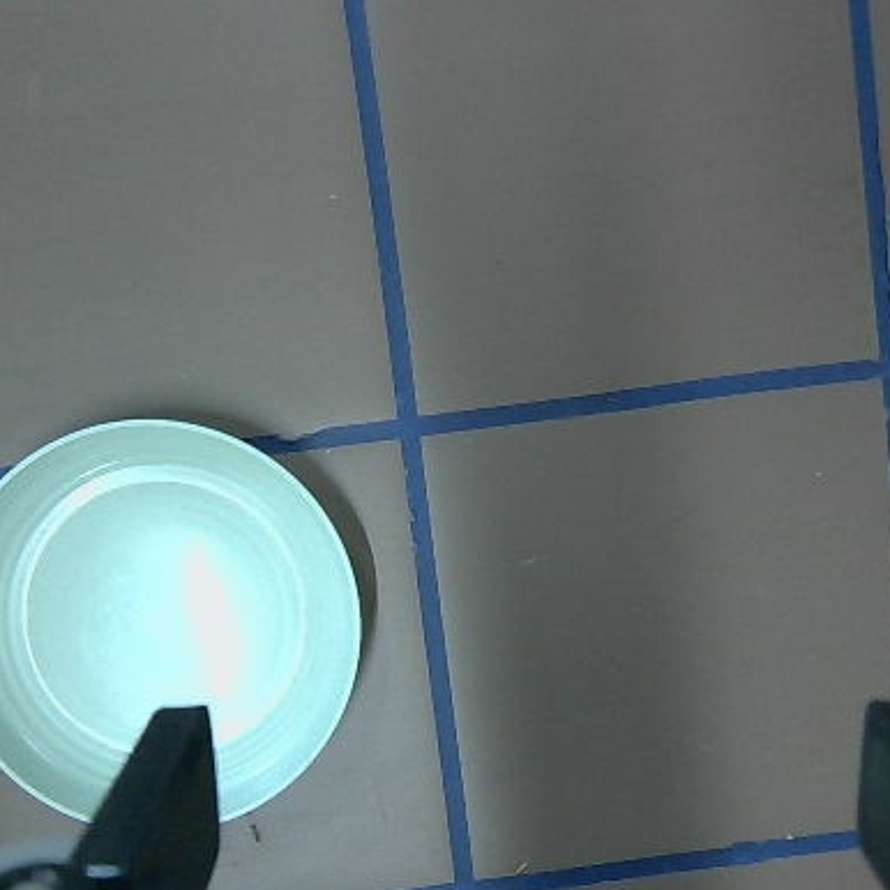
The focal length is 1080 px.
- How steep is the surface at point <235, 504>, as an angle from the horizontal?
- approximately 16°
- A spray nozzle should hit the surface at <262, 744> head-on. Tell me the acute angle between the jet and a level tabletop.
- approximately 67°
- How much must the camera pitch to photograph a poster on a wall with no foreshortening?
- approximately 86°
